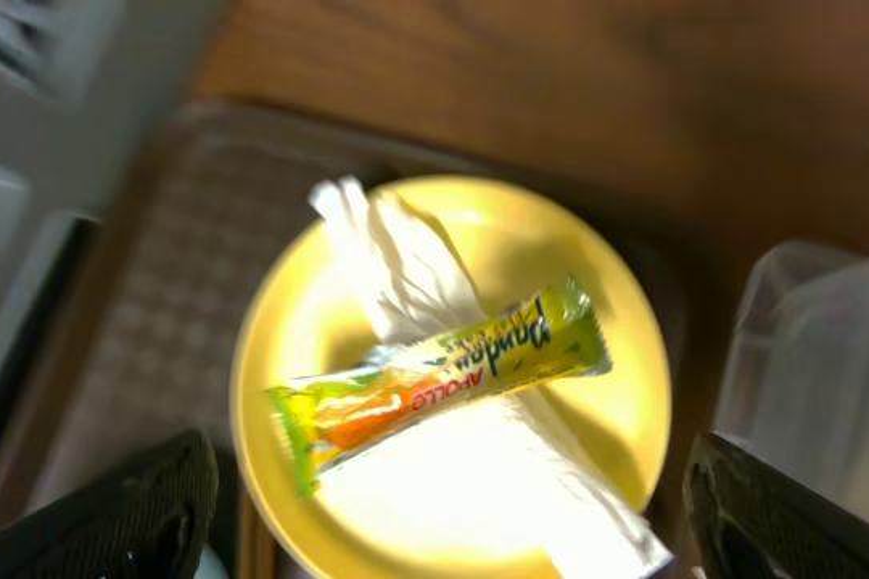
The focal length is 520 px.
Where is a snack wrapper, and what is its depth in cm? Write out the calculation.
Position in the image: (340, 410)
Opposite edges: (287, 441), (597, 325)
Span in the image = √((597 - 287)² + (441 - 325)²) = 331 px
True span ≈ 13.3 cm
Depth = focal length · true span / span in the image = 520 · 13.3 / 331 = 20.9 cm
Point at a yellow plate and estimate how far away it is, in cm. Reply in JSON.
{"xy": [522, 242], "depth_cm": 24.1}
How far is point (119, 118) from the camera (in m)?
0.250
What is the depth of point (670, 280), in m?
0.249
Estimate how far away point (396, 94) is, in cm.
27.8
